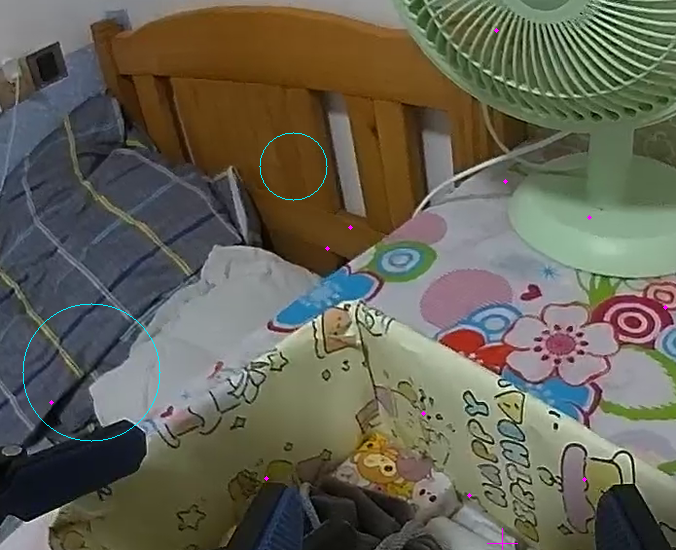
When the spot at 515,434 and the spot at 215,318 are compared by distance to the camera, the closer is the spot at 515,434.
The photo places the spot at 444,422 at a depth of 23 centimetres.
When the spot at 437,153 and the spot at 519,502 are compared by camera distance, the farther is the spot at 437,153.
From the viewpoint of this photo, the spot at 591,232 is 40 centimetres away.
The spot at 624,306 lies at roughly 36 centimetres from the camera.
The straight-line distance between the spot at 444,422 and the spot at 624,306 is 20 centimetres.
